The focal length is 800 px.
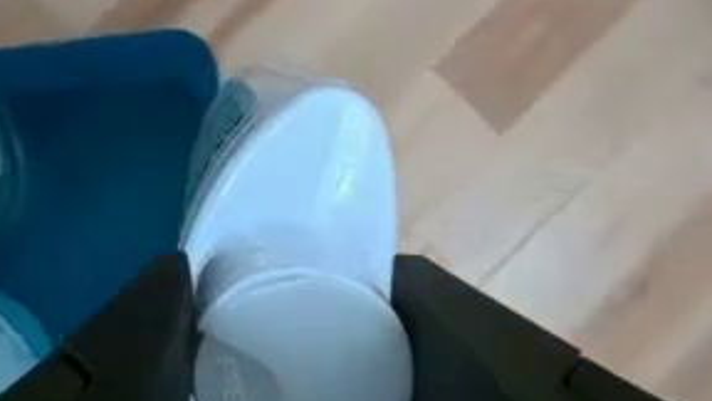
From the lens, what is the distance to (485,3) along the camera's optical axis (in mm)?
399

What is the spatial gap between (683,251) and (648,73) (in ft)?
0.28

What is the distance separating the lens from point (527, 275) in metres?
0.41

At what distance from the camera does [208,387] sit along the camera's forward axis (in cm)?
9.2

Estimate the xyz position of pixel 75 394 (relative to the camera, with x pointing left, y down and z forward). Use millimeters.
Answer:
(23, 16, 65)

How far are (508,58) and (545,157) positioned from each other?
50 millimetres

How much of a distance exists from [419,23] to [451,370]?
1.080 feet

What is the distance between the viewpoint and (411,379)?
94mm

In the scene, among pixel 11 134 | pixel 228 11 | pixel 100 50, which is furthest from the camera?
pixel 228 11

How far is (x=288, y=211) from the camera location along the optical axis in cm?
11.0

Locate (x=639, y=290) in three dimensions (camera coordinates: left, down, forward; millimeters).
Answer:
(-131, 42, 412)

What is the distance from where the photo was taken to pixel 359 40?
1.284 feet

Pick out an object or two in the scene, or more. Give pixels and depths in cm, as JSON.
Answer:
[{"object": "small white bottle", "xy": [290, 295], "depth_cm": 9.1}]

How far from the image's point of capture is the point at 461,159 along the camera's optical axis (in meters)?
0.40

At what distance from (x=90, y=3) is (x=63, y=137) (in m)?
0.07

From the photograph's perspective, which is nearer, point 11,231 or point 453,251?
point 11,231

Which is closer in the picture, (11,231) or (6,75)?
(6,75)

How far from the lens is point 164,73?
359 mm
